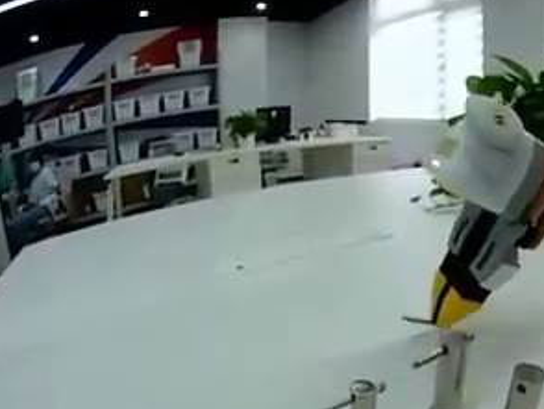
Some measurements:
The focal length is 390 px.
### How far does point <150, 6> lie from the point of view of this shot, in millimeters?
5044

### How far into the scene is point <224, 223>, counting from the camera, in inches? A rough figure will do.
33

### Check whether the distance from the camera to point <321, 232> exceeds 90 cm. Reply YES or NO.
NO

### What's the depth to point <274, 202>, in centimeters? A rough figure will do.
98

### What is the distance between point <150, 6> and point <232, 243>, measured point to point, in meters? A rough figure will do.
5.60

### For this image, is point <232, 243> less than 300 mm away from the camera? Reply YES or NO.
NO

